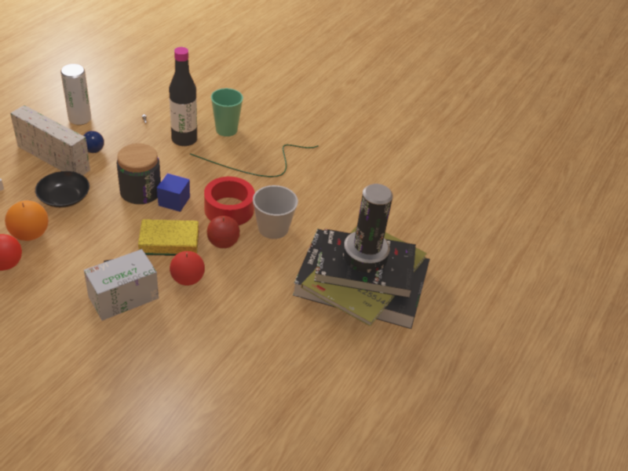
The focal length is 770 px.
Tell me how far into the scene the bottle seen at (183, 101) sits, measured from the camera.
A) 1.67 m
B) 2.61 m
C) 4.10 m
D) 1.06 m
A
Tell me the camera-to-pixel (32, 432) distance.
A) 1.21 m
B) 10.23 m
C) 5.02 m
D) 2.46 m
A
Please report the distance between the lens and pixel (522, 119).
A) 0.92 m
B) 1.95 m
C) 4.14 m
B
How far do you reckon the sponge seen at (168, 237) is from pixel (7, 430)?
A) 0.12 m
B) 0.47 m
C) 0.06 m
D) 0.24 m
B
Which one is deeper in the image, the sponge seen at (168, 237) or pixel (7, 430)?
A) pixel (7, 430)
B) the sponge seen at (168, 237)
B
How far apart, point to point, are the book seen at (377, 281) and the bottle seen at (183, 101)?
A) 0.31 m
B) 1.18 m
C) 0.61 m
C
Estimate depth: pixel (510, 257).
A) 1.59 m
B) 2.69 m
A
